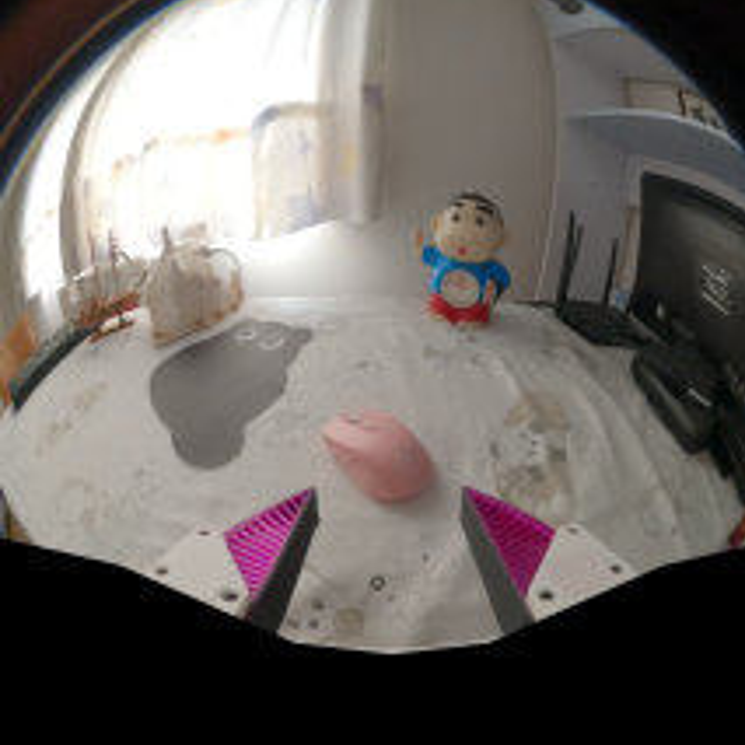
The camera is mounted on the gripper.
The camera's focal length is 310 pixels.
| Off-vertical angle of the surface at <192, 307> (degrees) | 3 |
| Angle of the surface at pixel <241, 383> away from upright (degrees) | 88 |
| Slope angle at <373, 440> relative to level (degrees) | 10 |
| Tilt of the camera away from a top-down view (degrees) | 55 |
